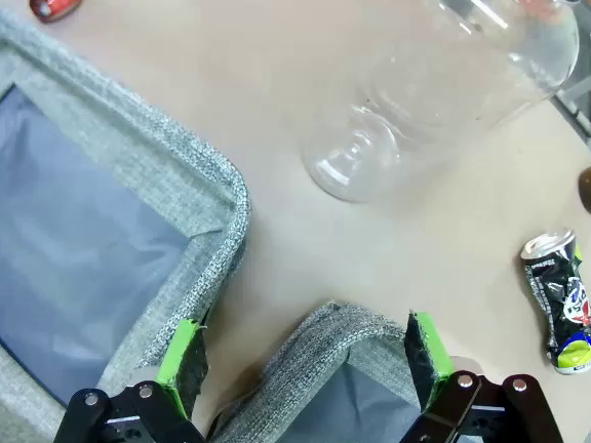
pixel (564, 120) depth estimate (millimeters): 329
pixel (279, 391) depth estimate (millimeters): 173
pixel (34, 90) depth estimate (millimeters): 235
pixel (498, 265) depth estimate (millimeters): 290
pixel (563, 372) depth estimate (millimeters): 261
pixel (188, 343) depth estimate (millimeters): 116
